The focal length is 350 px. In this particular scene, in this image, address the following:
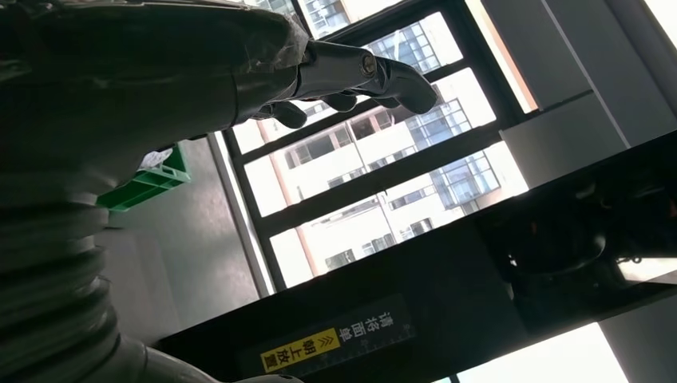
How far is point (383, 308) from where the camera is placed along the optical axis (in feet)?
1.117

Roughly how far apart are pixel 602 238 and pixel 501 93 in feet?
5.510

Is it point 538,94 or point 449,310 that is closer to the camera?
point 449,310

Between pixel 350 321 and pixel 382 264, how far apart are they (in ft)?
0.215

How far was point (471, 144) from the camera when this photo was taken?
1.831 m

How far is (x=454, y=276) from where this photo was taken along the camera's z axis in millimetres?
332

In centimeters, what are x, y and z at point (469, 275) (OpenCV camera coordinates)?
(12.5, 7.9, 32.9)

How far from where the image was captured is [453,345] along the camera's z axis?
0.322 m

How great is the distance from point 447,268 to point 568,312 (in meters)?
0.111

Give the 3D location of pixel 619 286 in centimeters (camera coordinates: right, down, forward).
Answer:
(25.1, 8.4, 30.5)

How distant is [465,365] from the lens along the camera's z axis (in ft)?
1.040

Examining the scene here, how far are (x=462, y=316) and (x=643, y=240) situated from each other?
17.6cm

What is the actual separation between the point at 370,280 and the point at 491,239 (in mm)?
125

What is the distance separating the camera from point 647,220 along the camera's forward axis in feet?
1.024

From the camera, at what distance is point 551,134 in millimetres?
1620

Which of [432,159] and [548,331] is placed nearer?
[548,331]

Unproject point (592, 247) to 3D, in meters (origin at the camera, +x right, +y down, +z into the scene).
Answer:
(0.234, 0.050, 0.315)

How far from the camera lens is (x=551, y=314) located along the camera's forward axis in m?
0.310

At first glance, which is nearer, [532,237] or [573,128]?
[532,237]

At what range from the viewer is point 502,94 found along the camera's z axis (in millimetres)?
1779

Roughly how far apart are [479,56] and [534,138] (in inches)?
21.41
